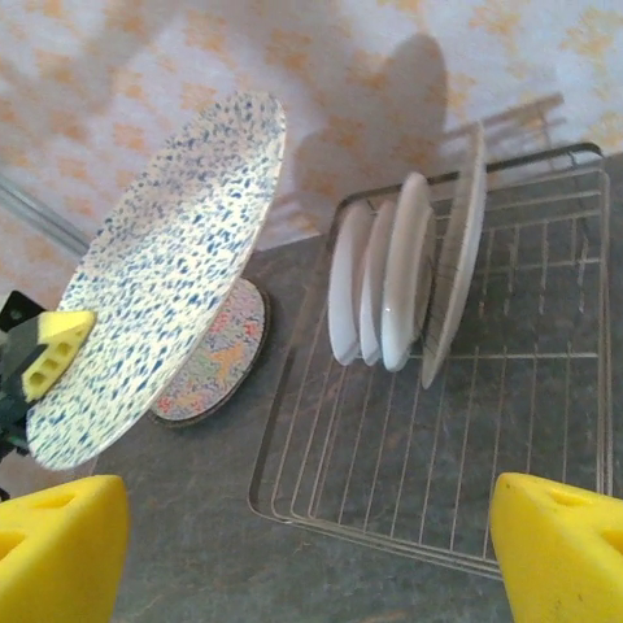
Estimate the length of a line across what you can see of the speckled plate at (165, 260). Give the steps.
Real size ≈ 23.9 cm
Edges: (45, 466), (261, 93)
Apparent size = sqrt((261 - 45)^2 + (466 - 93)^2) = 431 px
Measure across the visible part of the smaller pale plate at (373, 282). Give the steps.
Real size ≈ 16.3 cm
Edges: (367, 363), (383, 203)
Apparent size = sqrt((383 - 367)^2 + (363 - 203)^2) = 161 px
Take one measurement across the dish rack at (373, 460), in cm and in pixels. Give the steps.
Real size ≈ 46.8 cm
Edges: (412, 557), (514, 158)
Apparent size = sqrt((514 - 412)^2 + (557 - 158)^2) = 412 px
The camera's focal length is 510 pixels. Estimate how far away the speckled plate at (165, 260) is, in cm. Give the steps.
Distance = focal length * real size / apparent size = 510 * 23.9 / 431 = 28.3 cm
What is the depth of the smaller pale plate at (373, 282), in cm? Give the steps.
Distance = focal length * real size / apparent size = 510 * 16.3 / 161 = 51.6 cm
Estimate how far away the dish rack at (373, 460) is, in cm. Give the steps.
Distance = focal length * real size / apparent size = 510 * 46.8 / 412 = 57.9 cm
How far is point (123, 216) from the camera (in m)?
0.402
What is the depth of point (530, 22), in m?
0.494
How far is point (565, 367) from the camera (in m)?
0.500
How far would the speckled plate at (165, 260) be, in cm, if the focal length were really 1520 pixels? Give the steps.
Distance = focal length * real size / apparent size = 1520 * 23.9 / 431 = 84.3 cm
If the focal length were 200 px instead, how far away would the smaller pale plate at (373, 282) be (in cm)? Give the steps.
Distance = focal length * real size / apparent size = 200 * 16.3 / 161 = 20.2 cm
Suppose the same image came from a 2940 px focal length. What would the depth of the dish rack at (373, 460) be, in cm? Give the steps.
Distance = focal length * real size / apparent size = 2940 * 46.8 / 412 = 334.0 cm
